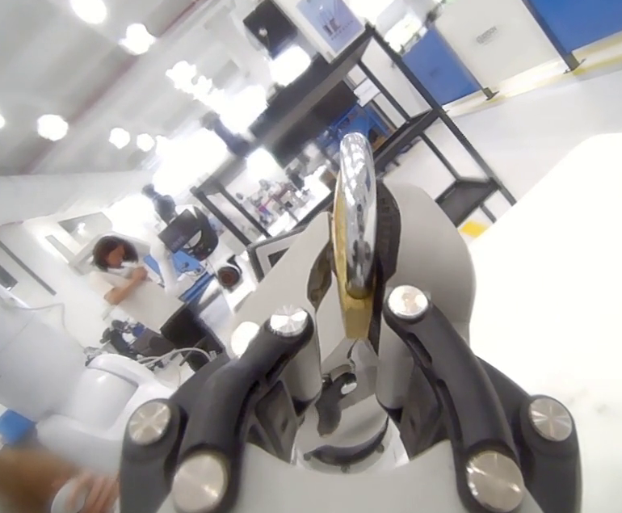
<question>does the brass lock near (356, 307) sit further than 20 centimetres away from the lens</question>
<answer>Nope</answer>
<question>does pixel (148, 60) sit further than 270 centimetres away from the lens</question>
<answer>Yep</answer>
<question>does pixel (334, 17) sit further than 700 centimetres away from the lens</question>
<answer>Nope</answer>
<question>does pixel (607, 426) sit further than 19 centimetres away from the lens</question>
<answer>Yep</answer>
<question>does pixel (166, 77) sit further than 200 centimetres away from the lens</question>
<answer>Yep</answer>
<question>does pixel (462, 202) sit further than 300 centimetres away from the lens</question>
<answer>Nope</answer>
